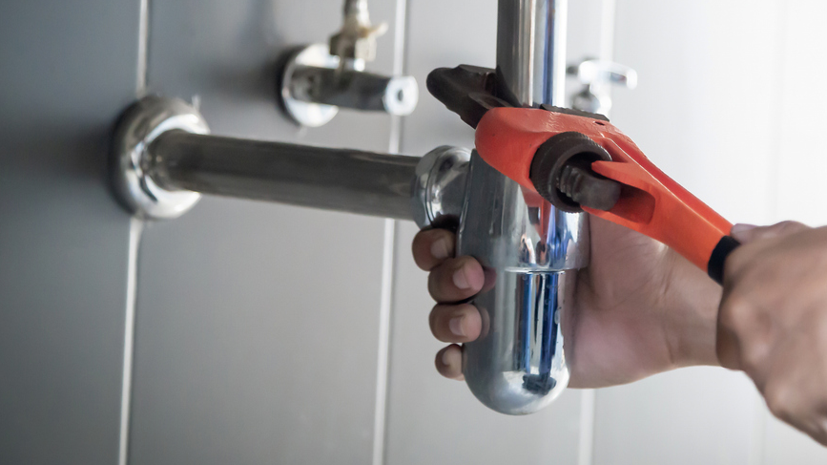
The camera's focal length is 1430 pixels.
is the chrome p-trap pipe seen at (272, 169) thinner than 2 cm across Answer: No.
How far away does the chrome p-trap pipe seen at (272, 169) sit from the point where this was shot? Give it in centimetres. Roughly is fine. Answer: 84 cm.
